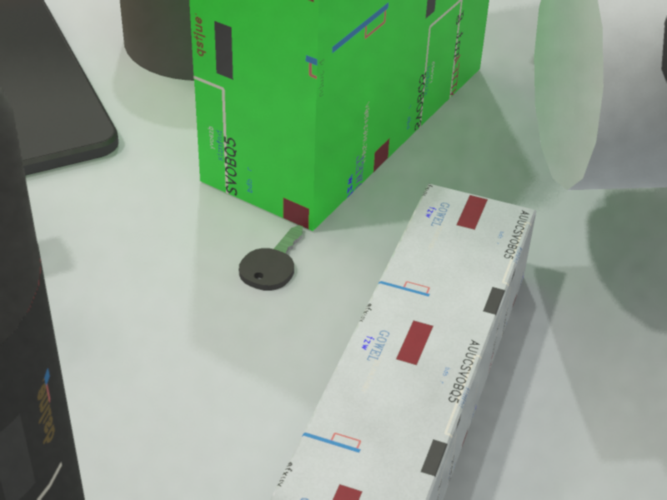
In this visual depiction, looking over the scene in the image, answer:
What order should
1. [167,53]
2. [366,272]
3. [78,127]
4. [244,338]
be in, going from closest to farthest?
[244,338] < [366,272] < [78,127] < [167,53]

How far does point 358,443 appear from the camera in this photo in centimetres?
35.9

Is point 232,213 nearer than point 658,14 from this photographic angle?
No

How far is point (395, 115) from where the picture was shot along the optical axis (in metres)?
0.52

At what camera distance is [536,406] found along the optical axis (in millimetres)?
421

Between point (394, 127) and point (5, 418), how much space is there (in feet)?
1.02

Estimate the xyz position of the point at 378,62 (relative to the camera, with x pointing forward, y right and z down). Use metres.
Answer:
(0.481, 0.019, -0.078)

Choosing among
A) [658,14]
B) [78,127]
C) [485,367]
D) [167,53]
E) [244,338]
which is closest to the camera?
[658,14]

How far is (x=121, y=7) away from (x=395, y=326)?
26.3 cm

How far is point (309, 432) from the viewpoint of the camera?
1.189ft

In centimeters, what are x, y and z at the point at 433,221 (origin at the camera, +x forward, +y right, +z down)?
(44.2, 3.8, -1.1)

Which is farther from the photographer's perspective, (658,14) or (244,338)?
(244,338)

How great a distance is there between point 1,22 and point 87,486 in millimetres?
297

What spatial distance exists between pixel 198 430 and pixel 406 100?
0.19m

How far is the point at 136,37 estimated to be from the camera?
57.1 cm

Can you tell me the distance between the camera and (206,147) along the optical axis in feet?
1.63

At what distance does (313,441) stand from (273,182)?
0.15m

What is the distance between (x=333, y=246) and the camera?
0.48 metres

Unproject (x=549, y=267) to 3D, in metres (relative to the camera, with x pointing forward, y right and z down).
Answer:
(0.478, 0.089, 0.007)

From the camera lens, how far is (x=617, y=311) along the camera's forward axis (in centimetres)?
45.9

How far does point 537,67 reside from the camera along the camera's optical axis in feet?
1.47

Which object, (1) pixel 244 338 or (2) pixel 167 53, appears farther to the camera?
(2) pixel 167 53

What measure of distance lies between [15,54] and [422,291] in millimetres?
271
